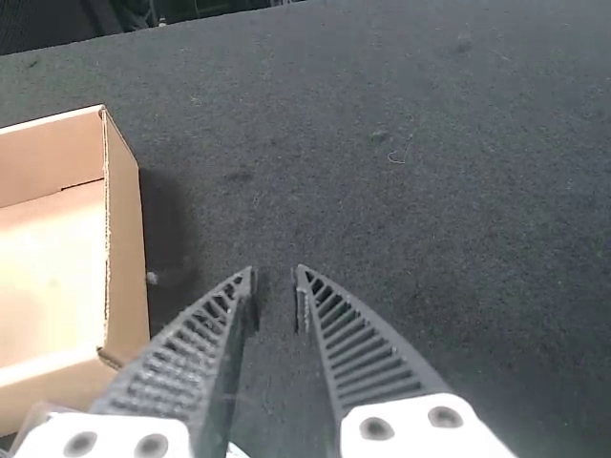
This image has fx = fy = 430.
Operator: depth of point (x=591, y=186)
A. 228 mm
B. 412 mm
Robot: A
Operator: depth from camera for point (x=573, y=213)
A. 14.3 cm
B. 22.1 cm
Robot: B
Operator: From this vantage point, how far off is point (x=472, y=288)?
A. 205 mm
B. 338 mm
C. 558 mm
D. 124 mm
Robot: A
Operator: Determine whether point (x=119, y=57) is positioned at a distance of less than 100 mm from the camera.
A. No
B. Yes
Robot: A
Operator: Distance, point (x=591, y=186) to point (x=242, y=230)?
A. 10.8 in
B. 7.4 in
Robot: B
